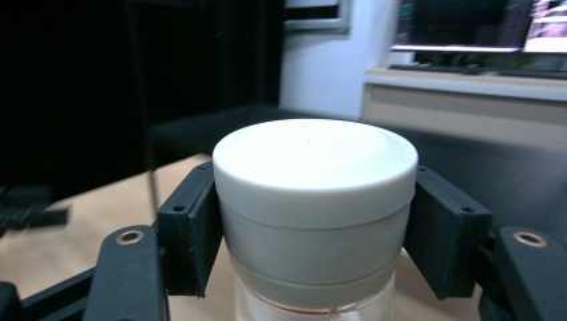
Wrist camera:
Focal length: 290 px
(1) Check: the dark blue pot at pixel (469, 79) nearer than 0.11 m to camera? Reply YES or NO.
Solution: I can't spot any dark blue pot.
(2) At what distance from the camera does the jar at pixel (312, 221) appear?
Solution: 0.065 m
